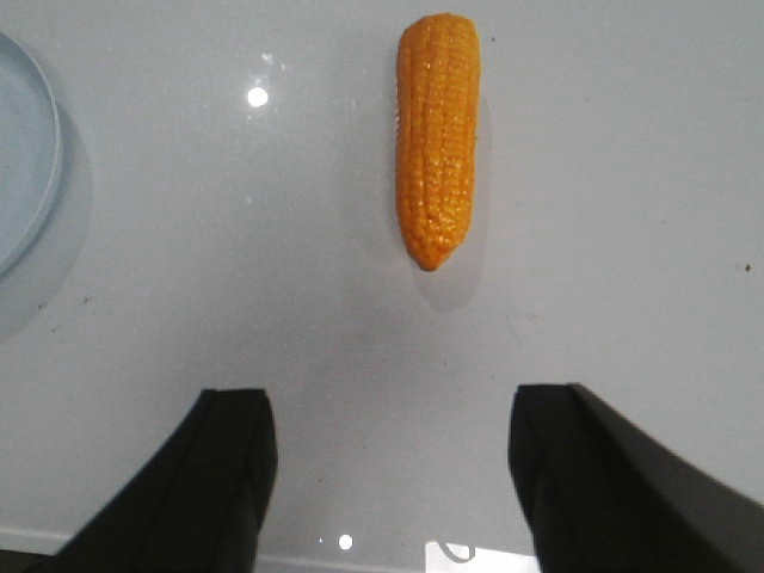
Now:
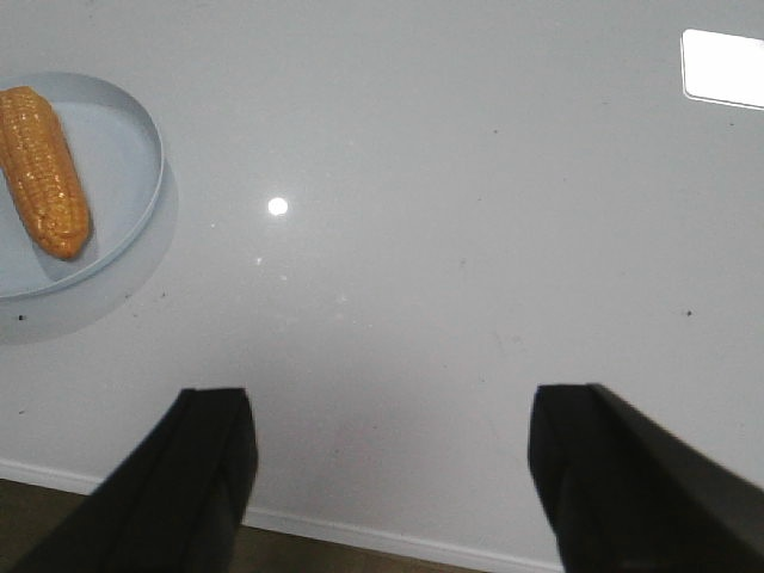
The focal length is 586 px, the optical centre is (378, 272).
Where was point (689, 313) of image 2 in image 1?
[740, 264]
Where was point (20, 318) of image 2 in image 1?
out of view
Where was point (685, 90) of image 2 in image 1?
out of view
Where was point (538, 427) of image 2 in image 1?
on the gripper
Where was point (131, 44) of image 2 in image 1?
out of view
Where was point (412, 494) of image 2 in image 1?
[412, 524]
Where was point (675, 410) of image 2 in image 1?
[724, 391]
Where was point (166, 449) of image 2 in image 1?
on the gripper
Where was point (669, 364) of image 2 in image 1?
[716, 334]
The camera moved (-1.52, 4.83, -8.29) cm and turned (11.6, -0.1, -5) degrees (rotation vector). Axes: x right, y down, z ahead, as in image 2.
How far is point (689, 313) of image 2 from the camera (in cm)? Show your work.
Same point in image 1: (740, 264)
Lens distortion: small
With the camera's turn undone = (740, 264) rotated by (-11.6, 0.1, 5) degrees = (744, 417)
Disparity in y = 417 - 313 = 104 px
Pixels from centre = 417 - 272 = 145 px
Depth = (focal length × move down - pixels from centre × move ahead) / disparity = (586 × 4.83 - 145 × (-8.29)) / 104 = (2830.38 - (-1202.05)) / 104 = 4032.43 / 104 = 38.8 cm
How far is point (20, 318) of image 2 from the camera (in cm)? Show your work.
Same point in image 1: out of view, so can't triangulate
Estimated depth ≈ 37.4 cm
